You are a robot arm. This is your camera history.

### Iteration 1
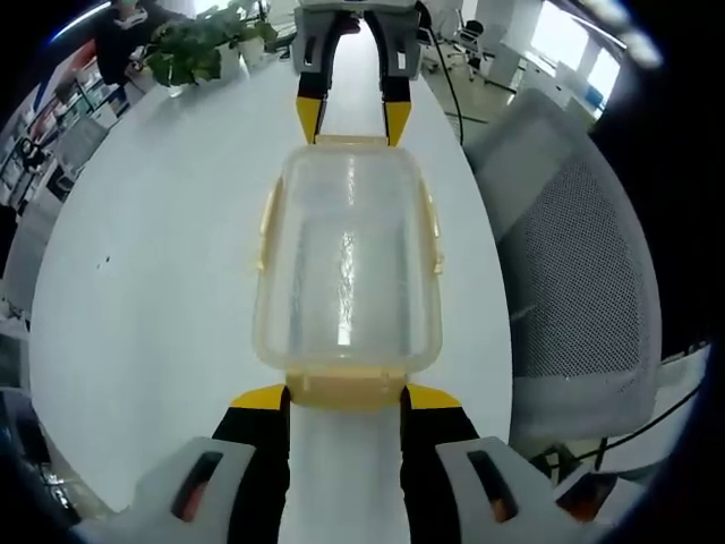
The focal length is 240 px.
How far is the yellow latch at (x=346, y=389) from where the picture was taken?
10.5 cm.

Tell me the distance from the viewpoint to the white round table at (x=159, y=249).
24.6 cm.

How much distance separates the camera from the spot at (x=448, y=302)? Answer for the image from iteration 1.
23.3 cm.

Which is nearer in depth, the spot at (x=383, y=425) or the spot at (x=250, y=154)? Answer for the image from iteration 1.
The spot at (x=383, y=425).


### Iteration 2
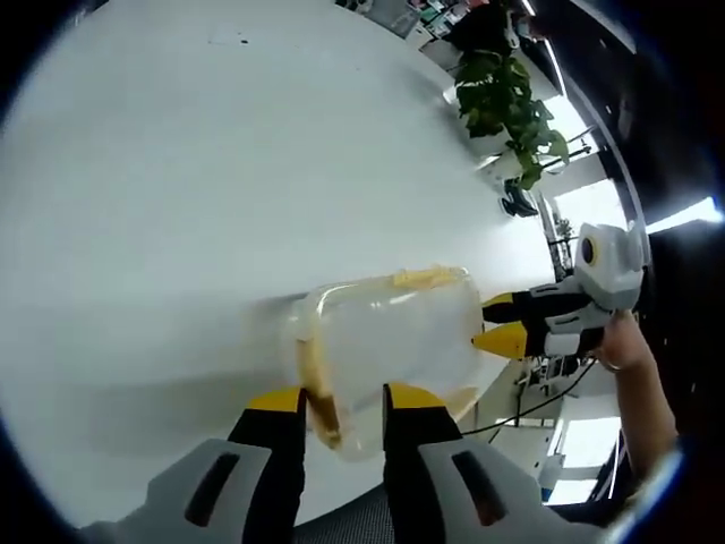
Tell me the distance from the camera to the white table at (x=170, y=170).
13.6 cm.

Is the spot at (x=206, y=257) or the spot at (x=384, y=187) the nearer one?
The spot at (x=206, y=257).


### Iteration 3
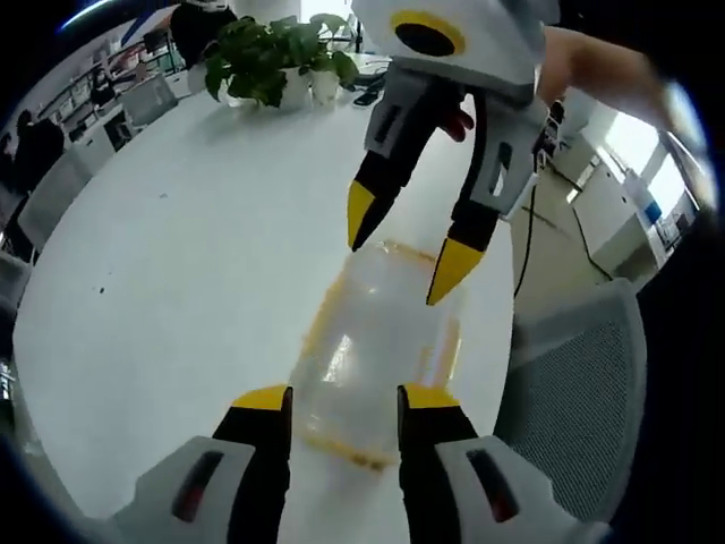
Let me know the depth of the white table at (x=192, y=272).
26.1 cm.

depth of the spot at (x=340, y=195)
34.2 cm.


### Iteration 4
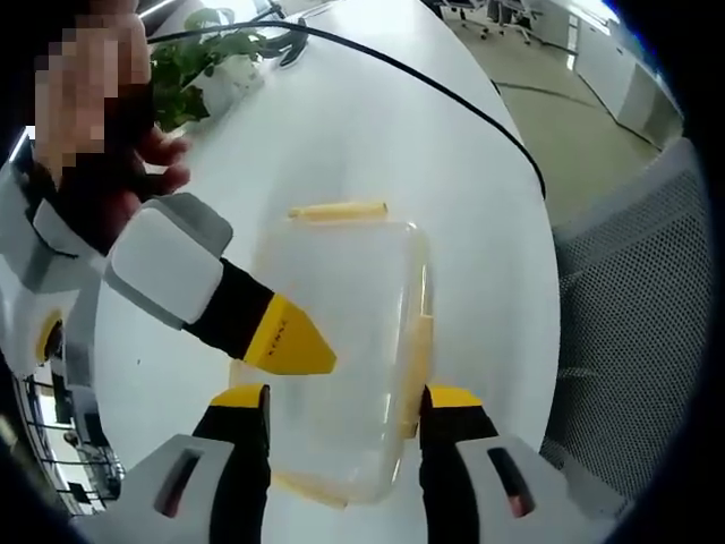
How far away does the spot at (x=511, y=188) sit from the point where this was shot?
17.7 cm.

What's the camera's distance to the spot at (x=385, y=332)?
18.3 cm.

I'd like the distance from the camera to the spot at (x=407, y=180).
21.1 cm.


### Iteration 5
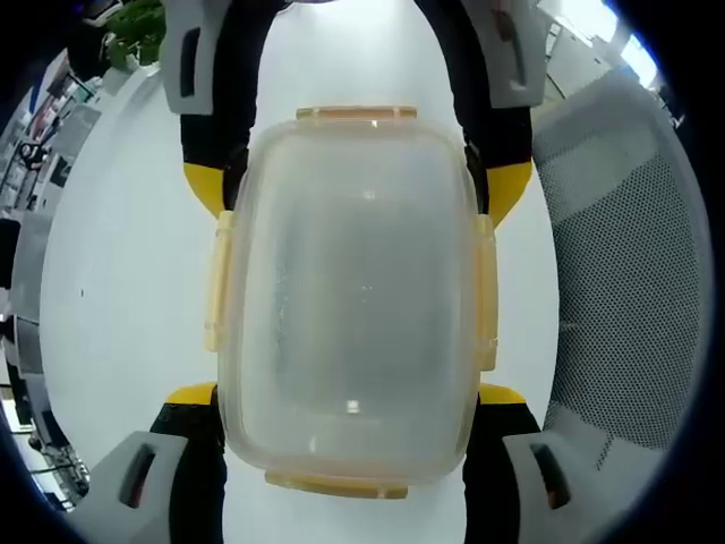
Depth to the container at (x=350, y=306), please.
13.1 cm.

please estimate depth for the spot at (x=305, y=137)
13.6 cm.

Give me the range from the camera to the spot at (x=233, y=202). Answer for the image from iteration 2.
16.7 cm.

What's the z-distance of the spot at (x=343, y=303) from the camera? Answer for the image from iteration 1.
18.4 cm.

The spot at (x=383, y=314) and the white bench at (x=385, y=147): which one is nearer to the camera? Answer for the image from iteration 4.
The spot at (x=383, y=314).

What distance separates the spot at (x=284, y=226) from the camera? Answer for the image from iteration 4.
24.2 cm.

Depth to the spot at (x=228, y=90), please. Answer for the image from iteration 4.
36.7 cm.

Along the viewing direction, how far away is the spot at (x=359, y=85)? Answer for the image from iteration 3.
60.8 cm.

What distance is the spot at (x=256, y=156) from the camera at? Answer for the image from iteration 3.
38.5 cm.

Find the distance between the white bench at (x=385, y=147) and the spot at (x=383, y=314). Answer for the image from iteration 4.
17.1 cm.

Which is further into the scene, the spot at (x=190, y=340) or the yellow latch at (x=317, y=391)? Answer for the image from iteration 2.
The spot at (x=190, y=340).

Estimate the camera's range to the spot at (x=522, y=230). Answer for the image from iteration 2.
66.7 cm.

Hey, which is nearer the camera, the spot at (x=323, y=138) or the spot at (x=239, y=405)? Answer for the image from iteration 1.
The spot at (x=239, y=405).

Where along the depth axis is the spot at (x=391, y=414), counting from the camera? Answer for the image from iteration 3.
20.6 cm.

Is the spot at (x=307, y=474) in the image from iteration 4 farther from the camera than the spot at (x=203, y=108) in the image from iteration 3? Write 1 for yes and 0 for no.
0

